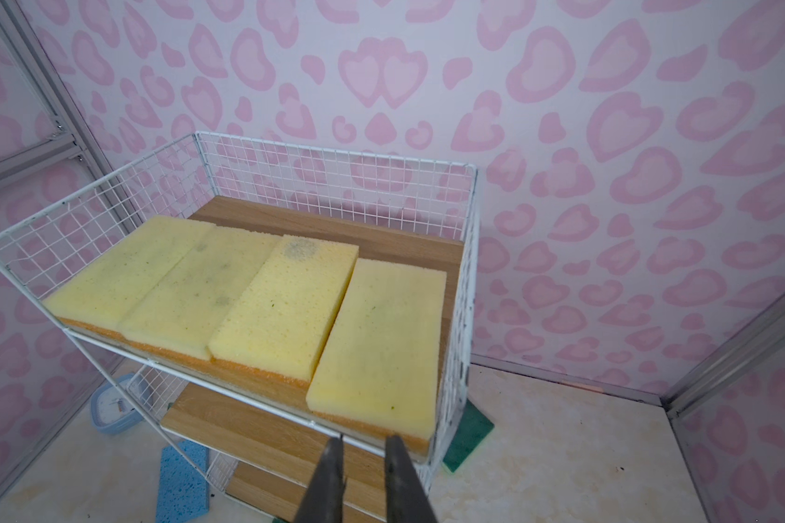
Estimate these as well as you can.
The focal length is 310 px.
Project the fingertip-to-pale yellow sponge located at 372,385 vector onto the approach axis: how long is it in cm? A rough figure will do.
7
